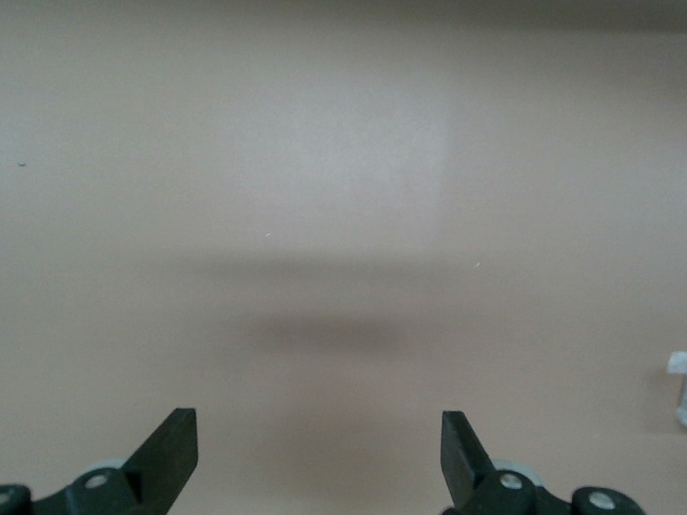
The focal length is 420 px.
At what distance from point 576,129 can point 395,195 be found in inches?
9.57

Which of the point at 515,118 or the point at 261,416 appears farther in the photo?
the point at 261,416

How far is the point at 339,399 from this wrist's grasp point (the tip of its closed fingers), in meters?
0.43

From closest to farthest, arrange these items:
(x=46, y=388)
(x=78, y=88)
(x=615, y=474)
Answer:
(x=78, y=88) < (x=46, y=388) < (x=615, y=474)

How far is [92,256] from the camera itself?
53.2cm

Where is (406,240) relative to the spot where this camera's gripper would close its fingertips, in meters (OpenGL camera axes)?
(0.087, 0.090, -0.374)

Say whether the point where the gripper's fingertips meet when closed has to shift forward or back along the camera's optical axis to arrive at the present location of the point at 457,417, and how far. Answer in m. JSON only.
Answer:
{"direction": "back", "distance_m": 0.019}

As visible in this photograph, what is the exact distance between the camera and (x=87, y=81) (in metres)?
0.50

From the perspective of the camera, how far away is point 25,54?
1.612 feet

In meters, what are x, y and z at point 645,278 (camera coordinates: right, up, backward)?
(0.401, -0.022, -0.554)

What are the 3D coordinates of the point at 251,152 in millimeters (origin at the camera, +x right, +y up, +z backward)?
(-118, 136, -516)

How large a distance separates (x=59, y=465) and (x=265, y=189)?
0.48m

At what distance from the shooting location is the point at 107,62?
495 millimetres

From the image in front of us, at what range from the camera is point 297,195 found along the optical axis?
526 mm

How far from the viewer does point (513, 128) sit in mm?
518

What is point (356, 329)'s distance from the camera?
556 millimetres

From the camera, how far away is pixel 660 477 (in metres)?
0.60

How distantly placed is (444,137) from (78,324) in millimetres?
534

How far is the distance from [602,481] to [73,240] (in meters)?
0.81

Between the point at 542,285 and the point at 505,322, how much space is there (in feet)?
0.23

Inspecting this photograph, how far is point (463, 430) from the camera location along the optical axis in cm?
13.2

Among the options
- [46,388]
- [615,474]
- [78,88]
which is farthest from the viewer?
[615,474]

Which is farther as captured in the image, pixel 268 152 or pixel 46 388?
pixel 46 388

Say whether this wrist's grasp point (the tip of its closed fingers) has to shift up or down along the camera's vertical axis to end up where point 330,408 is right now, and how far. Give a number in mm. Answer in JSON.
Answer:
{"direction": "down", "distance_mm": 139}

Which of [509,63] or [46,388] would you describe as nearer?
[509,63]

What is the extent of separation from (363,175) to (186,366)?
346mm

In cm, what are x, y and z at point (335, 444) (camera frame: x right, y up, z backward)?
(-1.6, -25.6, -58.1)
